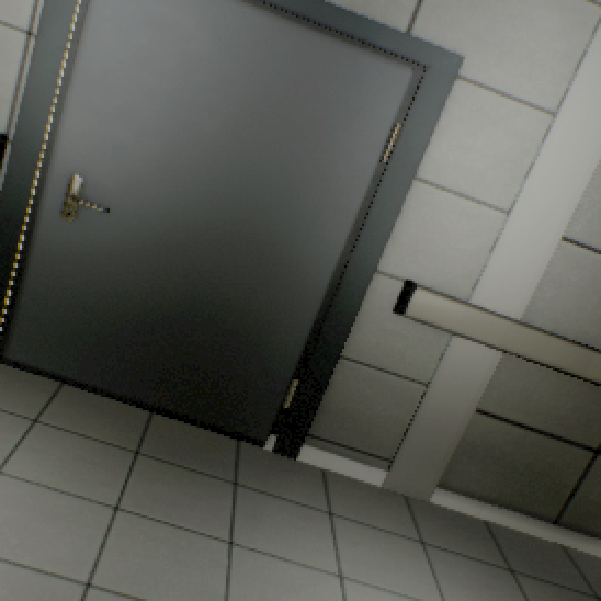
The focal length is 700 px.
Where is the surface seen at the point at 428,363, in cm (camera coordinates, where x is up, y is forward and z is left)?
(-35, 378, -68)

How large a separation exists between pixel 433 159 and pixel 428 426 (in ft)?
4.64

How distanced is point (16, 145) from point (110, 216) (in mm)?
538

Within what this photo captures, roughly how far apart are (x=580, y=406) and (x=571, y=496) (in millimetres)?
562

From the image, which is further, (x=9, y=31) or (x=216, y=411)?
(x=216, y=411)

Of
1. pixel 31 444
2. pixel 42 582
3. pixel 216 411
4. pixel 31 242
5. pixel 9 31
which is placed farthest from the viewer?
pixel 216 411

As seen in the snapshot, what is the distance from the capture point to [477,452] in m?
3.94

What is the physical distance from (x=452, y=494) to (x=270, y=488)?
1.15 metres

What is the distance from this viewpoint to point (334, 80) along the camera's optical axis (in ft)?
11.1

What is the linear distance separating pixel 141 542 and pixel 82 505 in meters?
0.30

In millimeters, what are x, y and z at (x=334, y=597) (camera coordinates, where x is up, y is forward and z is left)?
(-1225, 2784, -135)

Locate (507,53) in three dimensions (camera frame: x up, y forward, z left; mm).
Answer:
(1115, 3412, -942)

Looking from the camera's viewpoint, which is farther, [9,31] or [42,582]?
[9,31]

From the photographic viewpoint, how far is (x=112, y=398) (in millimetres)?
3729

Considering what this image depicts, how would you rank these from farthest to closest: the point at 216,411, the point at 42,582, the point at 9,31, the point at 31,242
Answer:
the point at 216,411 > the point at 31,242 > the point at 9,31 > the point at 42,582

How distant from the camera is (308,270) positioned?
360cm

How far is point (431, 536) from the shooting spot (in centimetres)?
359

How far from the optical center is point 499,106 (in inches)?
137

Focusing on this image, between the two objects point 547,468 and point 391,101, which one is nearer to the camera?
point 391,101

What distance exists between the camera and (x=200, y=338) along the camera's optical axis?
3.66 metres

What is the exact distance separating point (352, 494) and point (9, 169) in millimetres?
2392

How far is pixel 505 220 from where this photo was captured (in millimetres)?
3593

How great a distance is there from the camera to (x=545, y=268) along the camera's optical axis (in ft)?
12.0
